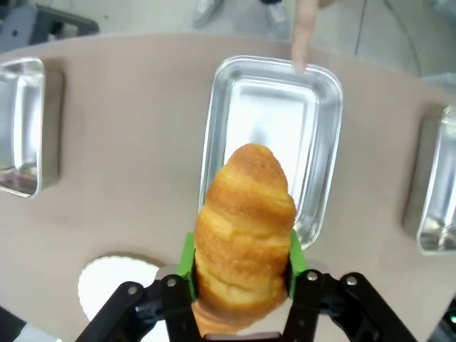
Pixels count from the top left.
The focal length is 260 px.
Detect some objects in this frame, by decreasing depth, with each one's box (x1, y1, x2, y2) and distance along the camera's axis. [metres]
1. white plate: [78, 256, 169, 342]; 0.338 m
2. silver metal tray: [0, 57, 63, 197]; 0.297 m
3. silver metal tray: [404, 106, 456, 254]; 0.293 m
4. silver metal tray: [199, 56, 343, 249]; 0.285 m

